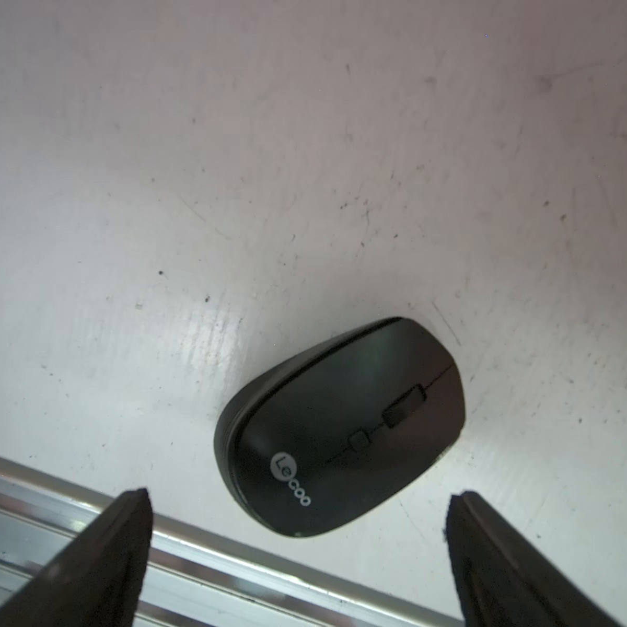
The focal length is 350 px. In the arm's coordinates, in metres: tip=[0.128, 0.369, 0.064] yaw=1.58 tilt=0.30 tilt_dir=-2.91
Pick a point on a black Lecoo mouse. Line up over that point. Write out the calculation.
Black Lecoo mouse: pixel (343, 430)
Where the gripper would land: (316, 444)
Offset right in the picture ≈ 0.010 m
Offset up in the picture ≈ 0.005 m
Picture right, in the arm's axes = (cos(yaw), sin(yaw)) = (cos(1.58), sin(1.58)) = (-0.009, 1.000)
Picture up, in the arm's axes = (-sin(yaw), cos(yaw)) = (-1.000, -0.009)
Move = offset right * picture right + offset up * picture up = 0.010 * (-0.009, 1.000) + 0.005 * (-1.000, -0.009) = (-0.005, 0.010) m
Target = tip + move = (0.128, 0.369) + (-0.005, 0.010) = (0.123, 0.379) m
Distance to move = sqrt((-0.005)^2 + 0.010^2) = 0.011 m
Lined up before the move (within 0.02 m)? 0.011 < 0.02, so yes
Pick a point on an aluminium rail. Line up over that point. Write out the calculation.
Aluminium rail: pixel (201, 549)
Where the gripper would land: (316, 444)
Offset right in the picture ≈ -0.055 m
Offset up in the picture ≈ -0.064 m
Picture right, in the arm's axes = (cos(yaw), sin(yaw)) = (cos(1.58), sin(1.58)) = (-0.009, 1.000)
Picture up, in the arm's axes = (-sin(yaw), cos(yaw)) = (-1.000, -0.009)
Move = offset right * picture right + offset up * picture up = -0.055 * (-0.009, 1.000) + (-0.064) * (-1.000, -0.009) = (0.064, -0.054) m
Target = tip + move = (0.128, 0.369) + (0.064, -0.054) = (0.192, 0.315) m
Distance to move = sqrt(0.064^2 + (-0.054)^2) = 0.084 m
Lined up before the move (within 0.02 m)? 0.084 >= 0.02, so no
